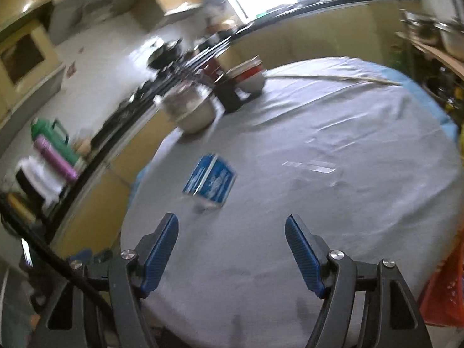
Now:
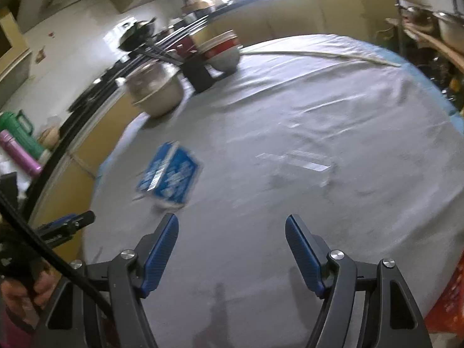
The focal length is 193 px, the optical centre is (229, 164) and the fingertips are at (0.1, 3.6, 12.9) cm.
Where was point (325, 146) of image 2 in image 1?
[335, 156]
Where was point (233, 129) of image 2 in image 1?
[261, 145]
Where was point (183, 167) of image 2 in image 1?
[222, 174]
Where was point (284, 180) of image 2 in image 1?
[304, 182]
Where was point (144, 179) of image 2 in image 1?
[189, 183]
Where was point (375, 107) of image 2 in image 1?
[377, 123]
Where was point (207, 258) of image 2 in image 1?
[241, 244]
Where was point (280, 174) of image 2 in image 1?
[300, 178]
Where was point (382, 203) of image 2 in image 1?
[378, 197]
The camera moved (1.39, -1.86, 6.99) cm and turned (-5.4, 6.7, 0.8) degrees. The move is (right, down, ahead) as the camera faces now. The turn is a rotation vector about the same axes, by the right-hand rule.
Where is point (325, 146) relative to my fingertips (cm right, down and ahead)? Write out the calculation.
In image 1: (335, 156)
Lens distortion: too large to triangulate
Depth by eye ≈ 22.4 cm
Right of the camera ≈ 12.4 cm
Down from the camera ≈ -2.3 cm
From the fingertips = (right, down, depth) - fingertips = (12.4, -2.3, 22.4) - (0.1, 3.6, 12.9) = (12.3, -5.9, 9.5) cm
Would the fingertips close on that exact spot? no
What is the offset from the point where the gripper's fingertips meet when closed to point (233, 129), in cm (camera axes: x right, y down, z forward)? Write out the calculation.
In image 1: (261, 145)
Lens distortion: small
Corrected for the turn = (261, 145) rotated by (5.4, -6.7, -0.8) degrees = (238, 126)
Parallax in x = 238 - 233 = 5 px, too small to triangulate
Depth by eye ≈ 33.1 cm
Right of the camera = (x - centre x) * depth / focal length = (233 - 229) * 33.1 / 193 = 0.7 cm
Down from the camera = (y - centre y) * depth / focal length = (129 - 164) * 33.1 / 193 = -6.0 cm
From the fingertips = (right, down, depth) - fingertips = (0.7, -6.0, 33.1) - (0.1, 3.6, 12.9) = (0.6, -9.6, 20.2) cm
Would the fingertips close on that exact spot? no
